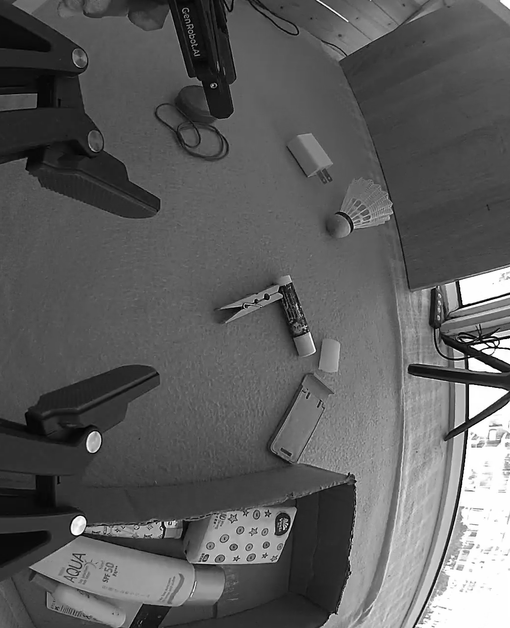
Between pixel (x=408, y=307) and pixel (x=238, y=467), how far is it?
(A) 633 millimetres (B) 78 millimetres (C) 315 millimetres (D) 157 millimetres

C

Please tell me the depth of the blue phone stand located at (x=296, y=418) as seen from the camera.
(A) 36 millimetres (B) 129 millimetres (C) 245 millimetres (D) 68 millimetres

C

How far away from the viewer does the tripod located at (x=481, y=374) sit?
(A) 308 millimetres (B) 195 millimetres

A

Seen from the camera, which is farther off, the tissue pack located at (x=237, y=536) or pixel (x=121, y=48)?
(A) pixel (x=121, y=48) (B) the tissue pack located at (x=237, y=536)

A

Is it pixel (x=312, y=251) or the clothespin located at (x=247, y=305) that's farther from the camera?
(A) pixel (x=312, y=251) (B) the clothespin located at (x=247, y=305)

A

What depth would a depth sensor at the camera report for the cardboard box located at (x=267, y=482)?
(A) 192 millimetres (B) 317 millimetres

A

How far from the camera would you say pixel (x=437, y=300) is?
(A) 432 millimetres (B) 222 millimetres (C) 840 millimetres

A

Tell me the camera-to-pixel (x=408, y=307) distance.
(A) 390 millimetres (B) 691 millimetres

A

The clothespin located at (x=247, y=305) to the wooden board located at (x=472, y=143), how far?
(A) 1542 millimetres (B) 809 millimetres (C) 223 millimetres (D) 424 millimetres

D

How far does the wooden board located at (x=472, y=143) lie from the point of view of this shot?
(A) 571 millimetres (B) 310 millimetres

B

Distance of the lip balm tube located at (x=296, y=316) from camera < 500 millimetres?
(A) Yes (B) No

A

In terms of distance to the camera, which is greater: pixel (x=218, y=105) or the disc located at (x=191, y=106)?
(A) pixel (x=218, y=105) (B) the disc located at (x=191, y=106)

B

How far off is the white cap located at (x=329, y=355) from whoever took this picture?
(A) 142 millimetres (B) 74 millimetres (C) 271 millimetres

C

